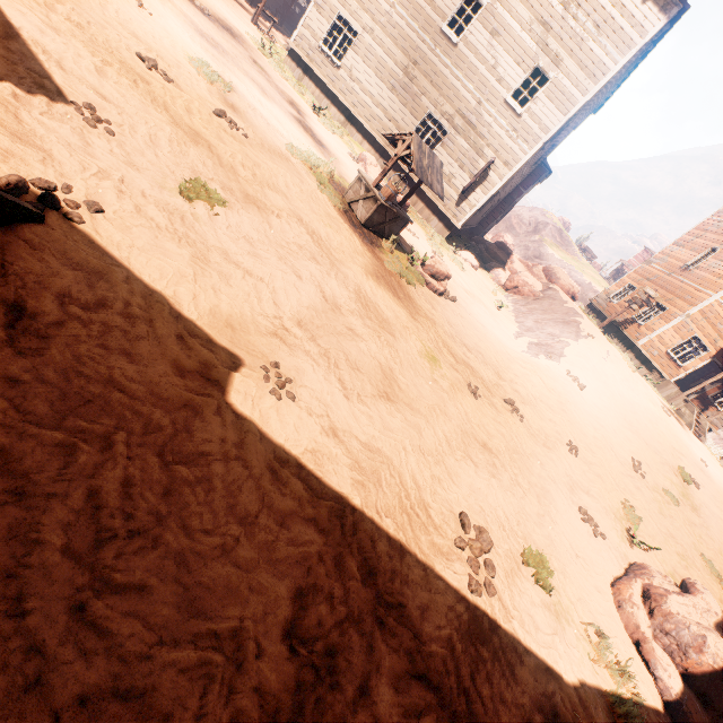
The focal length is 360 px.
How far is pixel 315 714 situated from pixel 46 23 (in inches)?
324

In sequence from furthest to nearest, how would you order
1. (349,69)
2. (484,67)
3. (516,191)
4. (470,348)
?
1. (516,191)
2. (349,69)
3. (484,67)
4. (470,348)

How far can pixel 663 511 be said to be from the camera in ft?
32.8

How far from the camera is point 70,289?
269 centimetres

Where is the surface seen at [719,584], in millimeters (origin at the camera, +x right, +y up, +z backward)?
(9017, -5627, -9117)

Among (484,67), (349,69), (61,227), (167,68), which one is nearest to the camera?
(61,227)

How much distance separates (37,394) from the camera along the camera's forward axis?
7.02ft

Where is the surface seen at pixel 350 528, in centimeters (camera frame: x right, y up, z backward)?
(-9, -143, -310)

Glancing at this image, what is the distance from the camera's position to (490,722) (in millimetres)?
2850

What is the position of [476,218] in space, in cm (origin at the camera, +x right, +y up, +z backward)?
(724, 902, -2283)

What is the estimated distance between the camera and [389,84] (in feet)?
54.5

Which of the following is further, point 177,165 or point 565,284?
point 565,284

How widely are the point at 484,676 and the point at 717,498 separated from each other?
16180 mm

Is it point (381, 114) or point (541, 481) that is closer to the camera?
point (541, 481)

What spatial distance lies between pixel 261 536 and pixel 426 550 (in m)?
1.83

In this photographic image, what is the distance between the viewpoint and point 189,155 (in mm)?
5234

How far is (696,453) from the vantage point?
51.6 ft

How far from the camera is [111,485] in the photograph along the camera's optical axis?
2.09m

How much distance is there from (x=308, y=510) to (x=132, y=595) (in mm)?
1283

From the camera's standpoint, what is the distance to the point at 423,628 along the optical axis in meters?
2.99

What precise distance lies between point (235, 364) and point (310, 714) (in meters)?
2.54

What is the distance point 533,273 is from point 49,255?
26.1m

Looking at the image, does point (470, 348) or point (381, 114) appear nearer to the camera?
point (470, 348)
